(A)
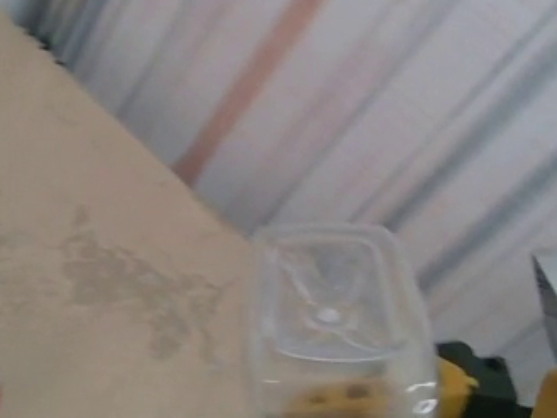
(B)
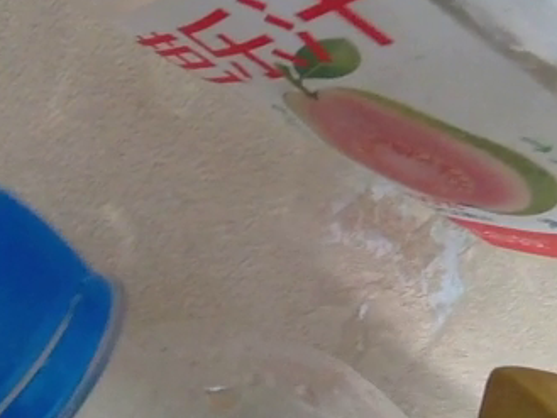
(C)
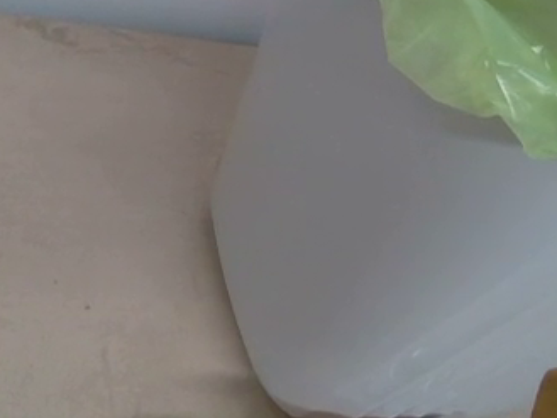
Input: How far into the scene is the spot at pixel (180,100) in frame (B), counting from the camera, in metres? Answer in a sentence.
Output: Its depth is about 0.111 meters.
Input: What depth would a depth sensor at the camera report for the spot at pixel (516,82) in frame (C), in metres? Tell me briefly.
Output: 0.153 meters, roughly.
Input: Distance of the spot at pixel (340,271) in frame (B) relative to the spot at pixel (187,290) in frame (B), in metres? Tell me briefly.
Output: Best guess: 0.034 meters.
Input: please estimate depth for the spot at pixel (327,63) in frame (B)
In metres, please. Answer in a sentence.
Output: I'd say 0.075 meters.
